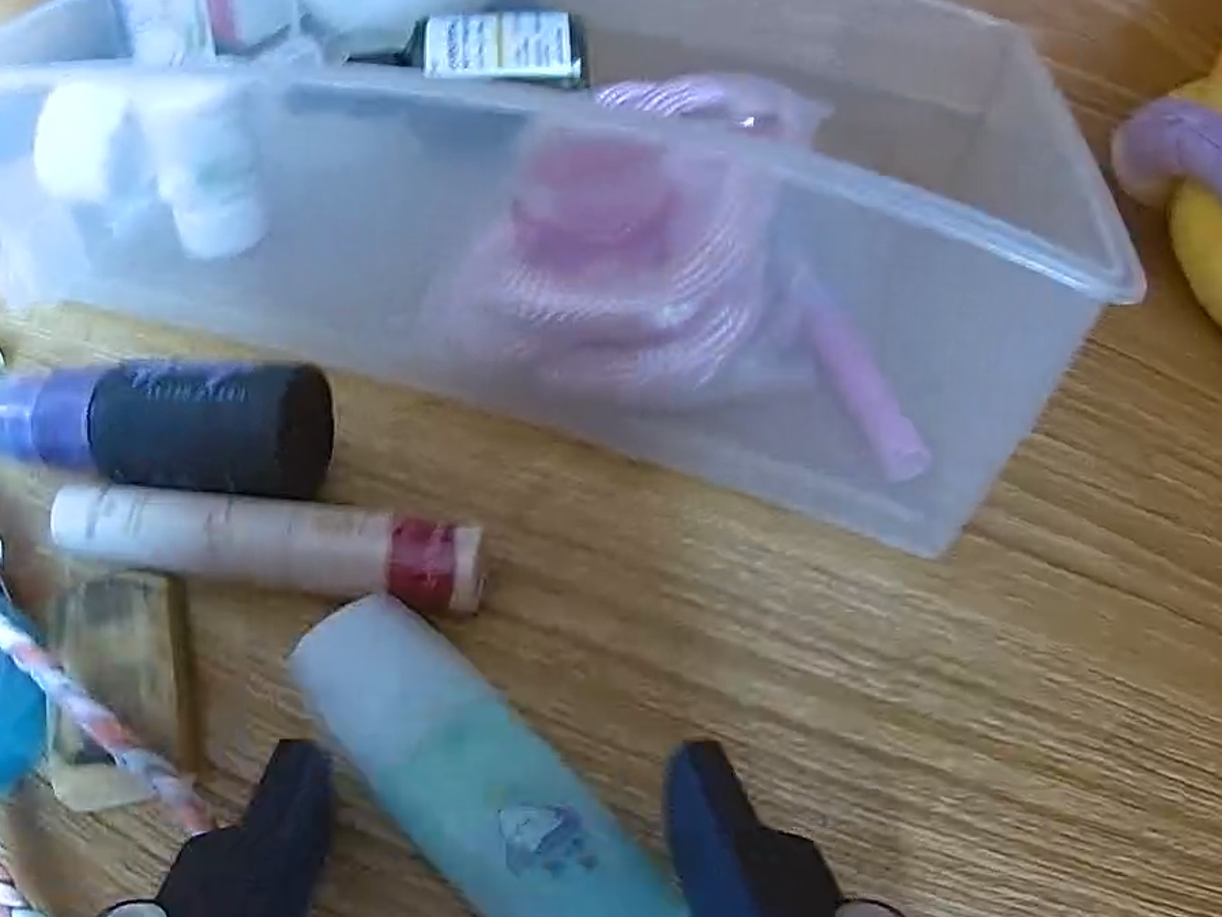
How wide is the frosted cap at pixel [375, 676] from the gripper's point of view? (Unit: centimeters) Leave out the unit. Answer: 2.3
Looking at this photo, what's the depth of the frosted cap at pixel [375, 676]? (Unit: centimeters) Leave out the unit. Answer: 12.3
